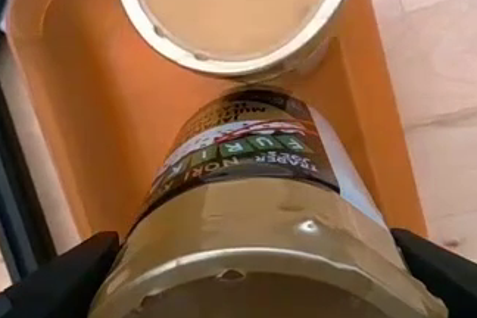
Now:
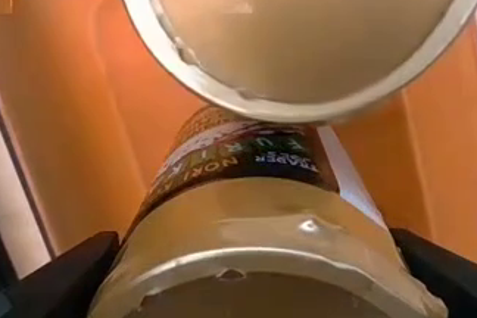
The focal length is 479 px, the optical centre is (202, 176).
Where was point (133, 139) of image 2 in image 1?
[165, 143]
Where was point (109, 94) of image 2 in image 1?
[147, 106]
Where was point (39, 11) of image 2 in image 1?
[94, 35]
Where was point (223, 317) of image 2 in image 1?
moved
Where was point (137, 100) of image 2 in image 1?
[171, 112]
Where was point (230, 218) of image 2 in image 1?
moved
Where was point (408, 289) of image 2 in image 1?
on the gripper
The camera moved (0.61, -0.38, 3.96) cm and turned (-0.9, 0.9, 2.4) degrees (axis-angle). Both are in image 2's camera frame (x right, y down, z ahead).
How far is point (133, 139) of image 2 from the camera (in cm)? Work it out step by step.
Match in image 1: (165, 143)
Lens distortion: small
Corrected for the turn = (165, 143) rotated by (0.9, -0.9, -2.4) degrees = (156, 137)
Disparity in x = 156 − 133 = 23 px
Pixels from centre = 156 − 202 = -46 px
Depth = (focal length × move right − pixels from centre × move ahead) ÷ disparity = (479 × 0.61 − (-46) × 3.96) ÷ 23 = (292.19 − (-182.16)) ÷ 23 = 474.35 ÷ 23 = 20.6 cm
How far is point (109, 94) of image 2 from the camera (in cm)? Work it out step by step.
Match in image 1: (147, 106)
Lens distortion: small
Corrected for the turn = (147, 106) rotated by (0.9, -0.9, -2.4) degrees = (136, 101)
Disparity in x = 136 − 109 = 27 px
Pixels from centre = 136 − 202 = -66 px
Depth = (focal length × move right − pixels from centre × move ahead) ÷ disparity = (479 × 0.61 − (-66) × 3.96) ÷ 27 = (292.19 − (-261.36)) ÷ 27 = 553.55 ÷ 27 = 20.5 cm
